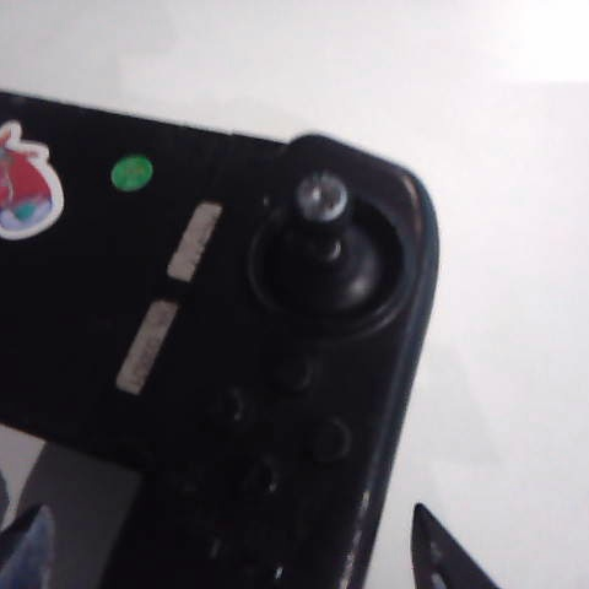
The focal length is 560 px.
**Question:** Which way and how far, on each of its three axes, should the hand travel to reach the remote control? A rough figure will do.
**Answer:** 1 centimeter to the left / 2 centimeters up / 3 centimeters forward

